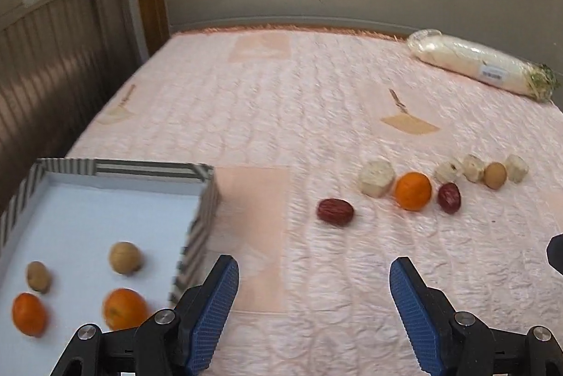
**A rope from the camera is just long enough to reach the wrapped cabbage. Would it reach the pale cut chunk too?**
Yes.

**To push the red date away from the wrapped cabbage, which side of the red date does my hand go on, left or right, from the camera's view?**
Right.

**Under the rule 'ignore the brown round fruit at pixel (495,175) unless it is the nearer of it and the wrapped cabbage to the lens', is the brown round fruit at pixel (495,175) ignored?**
No.

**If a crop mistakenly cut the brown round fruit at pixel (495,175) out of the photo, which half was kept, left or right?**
Left.

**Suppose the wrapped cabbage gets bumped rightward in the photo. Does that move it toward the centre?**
No.

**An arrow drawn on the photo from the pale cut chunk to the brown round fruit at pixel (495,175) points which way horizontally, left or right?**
Right.

